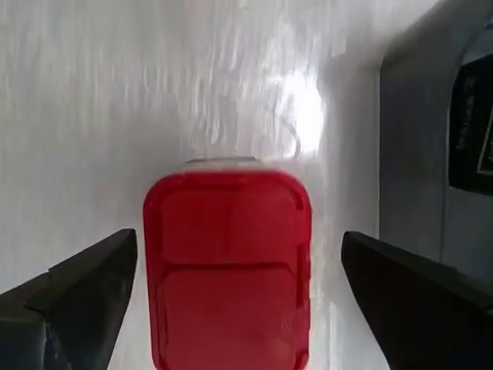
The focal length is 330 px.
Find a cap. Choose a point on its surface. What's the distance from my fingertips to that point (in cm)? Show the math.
Where the fingertips would meet: pixel (241, 243), depth ~ 10.9 cm
Cap: pixel (226, 268), depth ~ 8.0 cm
Forward = object depth - fingertip depth = 8.0 - 10.9 = -2.9 cm
Right of the fingertips ~ -0.6 cm
Down from the fingertips ~ 0.1 cm
Distance = sqrt(forward**2 + right**2 + down**2) = sqrt((-2.9)**2 + (-0.6)**2 + 0.1**2) = 3.0 cm
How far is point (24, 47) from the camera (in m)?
0.17
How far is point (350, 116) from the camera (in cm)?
16.5
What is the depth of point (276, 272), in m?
0.08
